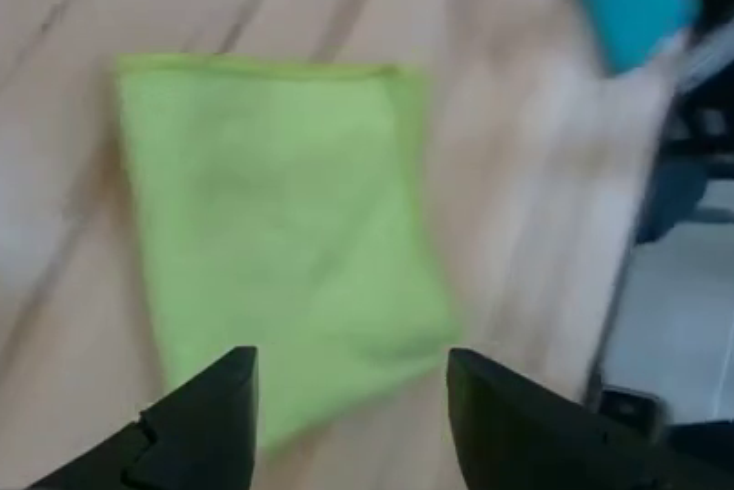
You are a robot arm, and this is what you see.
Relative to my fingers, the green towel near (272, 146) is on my left.
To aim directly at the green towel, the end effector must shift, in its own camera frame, up.
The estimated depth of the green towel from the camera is 24.4 centimetres.
